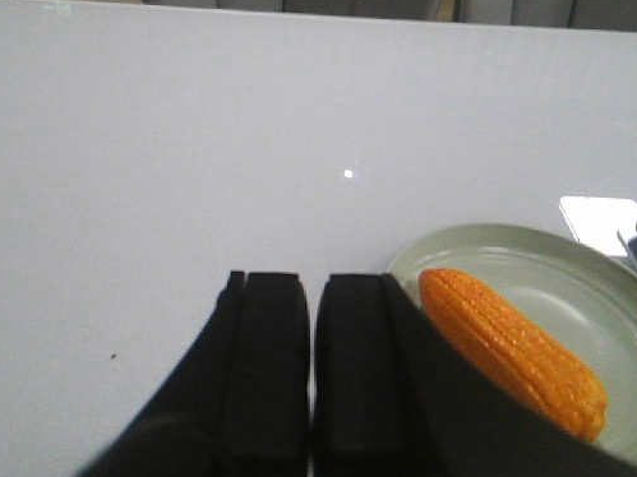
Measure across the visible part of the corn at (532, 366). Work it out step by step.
Physical size: about 13.2 cm
Edge pixels: (420, 277), (603, 423)
Apparent size = sqrt((603 - 420)^2 + (423 - 277)^2) = 234 px
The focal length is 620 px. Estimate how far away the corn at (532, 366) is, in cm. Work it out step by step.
Distance from the camera = focal length * physical size / apparent size = 620 * 13.2 / 234 = 35.0 cm
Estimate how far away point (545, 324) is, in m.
0.423
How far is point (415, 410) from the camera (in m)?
0.074
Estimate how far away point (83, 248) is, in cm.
46.2
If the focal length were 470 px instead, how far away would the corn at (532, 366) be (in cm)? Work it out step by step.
Distance from the camera = focal length * physical size / apparent size = 470 * 13.2 / 234 = 26.5 cm
